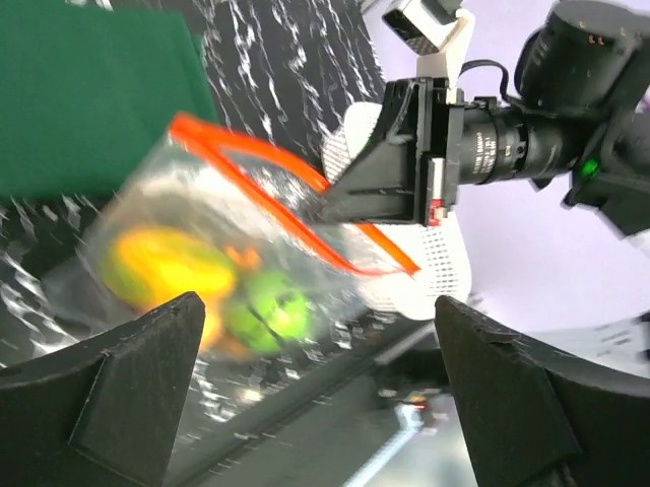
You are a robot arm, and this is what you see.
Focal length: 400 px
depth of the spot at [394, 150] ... 0.278 m
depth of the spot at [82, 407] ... 0.074 m
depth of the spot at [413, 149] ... 0.273 m
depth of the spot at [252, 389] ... 0.473 m
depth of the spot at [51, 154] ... 0.371 m
